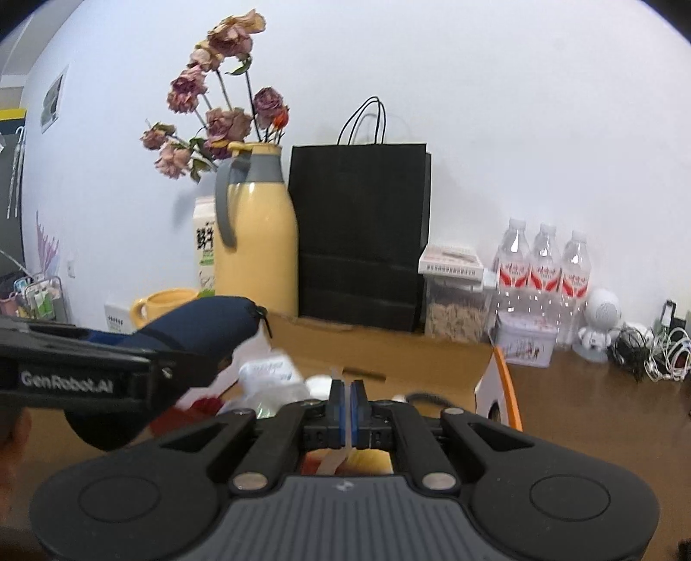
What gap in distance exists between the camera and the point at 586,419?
0.313m

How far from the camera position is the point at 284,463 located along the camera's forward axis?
6.5 centimetres

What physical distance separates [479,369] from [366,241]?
278 millimetres

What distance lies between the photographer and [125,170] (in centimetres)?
83.0

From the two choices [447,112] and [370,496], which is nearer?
[370,496]

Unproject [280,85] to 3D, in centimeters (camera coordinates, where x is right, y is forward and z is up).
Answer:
(-14.8, 58.7, 51.2)

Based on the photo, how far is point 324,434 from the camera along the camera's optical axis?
9.0cm

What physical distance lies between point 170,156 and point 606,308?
83.3 centimetres

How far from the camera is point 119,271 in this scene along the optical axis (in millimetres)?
970

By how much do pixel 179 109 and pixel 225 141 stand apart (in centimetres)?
17.9

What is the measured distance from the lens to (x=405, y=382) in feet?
1.327

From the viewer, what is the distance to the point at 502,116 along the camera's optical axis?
1.535 ft

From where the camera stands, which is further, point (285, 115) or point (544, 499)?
point (285, 115)

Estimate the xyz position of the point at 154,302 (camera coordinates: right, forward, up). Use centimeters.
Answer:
(-32.0, 46.9, 1.4)

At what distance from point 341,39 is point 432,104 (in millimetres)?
262

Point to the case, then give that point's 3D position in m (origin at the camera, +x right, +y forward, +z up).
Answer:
[198, 328], at (-0.086, 0.174, -0.010)

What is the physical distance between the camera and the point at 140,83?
2.338ft

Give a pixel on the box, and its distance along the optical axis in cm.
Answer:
(501, 379), 29.7 cm

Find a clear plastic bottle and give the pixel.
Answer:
[513,260]

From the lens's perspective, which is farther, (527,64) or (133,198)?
(133,198)
